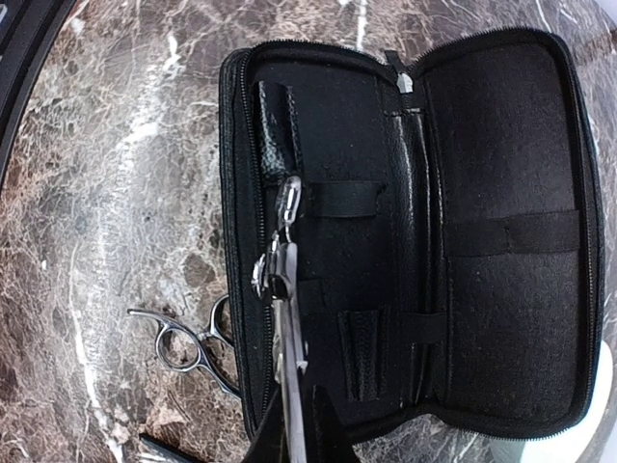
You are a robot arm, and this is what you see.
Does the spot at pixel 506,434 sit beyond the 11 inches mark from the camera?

no

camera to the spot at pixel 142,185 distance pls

about 6.1 inches

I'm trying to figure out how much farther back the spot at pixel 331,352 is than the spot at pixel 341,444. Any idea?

about 4.0 inches

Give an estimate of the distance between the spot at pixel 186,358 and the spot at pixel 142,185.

about 3.6 inches

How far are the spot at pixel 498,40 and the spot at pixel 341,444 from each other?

about 7.6 inches

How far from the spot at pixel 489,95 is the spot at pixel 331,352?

about 6.3 inches

